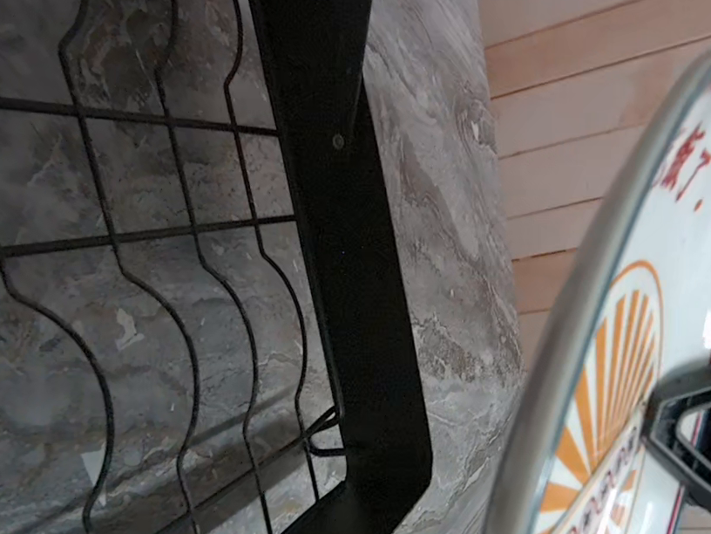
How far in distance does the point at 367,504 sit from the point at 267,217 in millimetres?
140

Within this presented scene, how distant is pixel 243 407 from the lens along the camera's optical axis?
0.27 m

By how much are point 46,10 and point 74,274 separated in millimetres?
83

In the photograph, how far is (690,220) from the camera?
0.14 m

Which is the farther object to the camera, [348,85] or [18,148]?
[348,85]

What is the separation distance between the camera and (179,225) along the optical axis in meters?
0.26

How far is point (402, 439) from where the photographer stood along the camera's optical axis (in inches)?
11.12

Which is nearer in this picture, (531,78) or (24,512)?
(24,512)

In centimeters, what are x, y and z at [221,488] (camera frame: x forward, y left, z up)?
(25.3, 5.6, -8.9)

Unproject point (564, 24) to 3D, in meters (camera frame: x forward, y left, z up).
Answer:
(0.708, -0.249, 0.261)

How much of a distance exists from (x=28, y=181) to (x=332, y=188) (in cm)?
11.4

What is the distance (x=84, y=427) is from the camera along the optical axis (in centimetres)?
21.1

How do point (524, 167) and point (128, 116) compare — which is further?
point (524, 167)

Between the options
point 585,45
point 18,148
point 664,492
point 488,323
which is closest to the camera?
point 664,492

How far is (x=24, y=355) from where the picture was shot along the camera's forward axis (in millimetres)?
201

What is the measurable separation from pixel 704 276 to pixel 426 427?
15.2cm

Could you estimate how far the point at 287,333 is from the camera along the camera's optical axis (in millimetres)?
309

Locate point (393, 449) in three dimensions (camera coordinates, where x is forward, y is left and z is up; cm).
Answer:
(28.5, -1.9, -8.6)

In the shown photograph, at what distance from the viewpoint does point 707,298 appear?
170mm

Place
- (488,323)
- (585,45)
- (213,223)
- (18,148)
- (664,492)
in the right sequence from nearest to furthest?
(664,492)
(18,148)
(213,223)
(488,323)
(585,45)

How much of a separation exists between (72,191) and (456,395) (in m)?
0.34

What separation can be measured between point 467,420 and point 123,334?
0.34 meters

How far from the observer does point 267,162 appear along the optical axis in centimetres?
32.1
